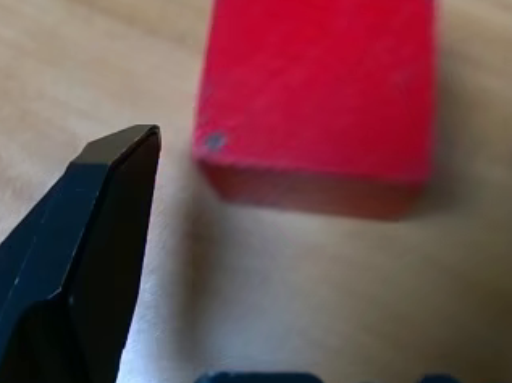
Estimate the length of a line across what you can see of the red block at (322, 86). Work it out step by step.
Physical size ≈ 4.1 cm
Edge pixels: (203, 76), (434, 96)
Apparent size = √((434 - 203)² + (96 - 76)²) = 232 px
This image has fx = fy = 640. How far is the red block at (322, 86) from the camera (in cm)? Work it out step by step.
Distance from the camera = focal length × physical size / apparent size = 640 × 4.1 / 232 = 11.3 cm
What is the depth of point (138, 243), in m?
0.112
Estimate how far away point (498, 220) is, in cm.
14.1
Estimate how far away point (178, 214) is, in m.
0.147
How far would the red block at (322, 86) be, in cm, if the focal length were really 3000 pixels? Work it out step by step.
Distance from the camera = focal length × physical size / apparent size = 3000 × 4.1 / 232 = 53.0 cm
